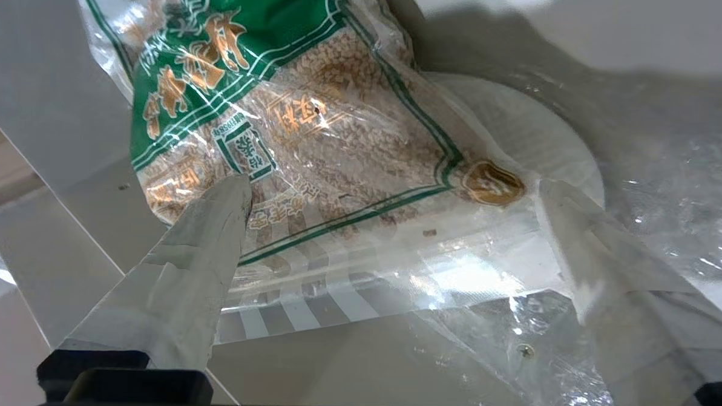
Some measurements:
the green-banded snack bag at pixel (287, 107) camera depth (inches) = 7
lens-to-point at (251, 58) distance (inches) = 8
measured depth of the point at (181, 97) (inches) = 9
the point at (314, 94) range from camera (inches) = 7
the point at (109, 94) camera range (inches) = 14
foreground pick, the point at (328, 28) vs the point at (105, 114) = point at (328, 28)
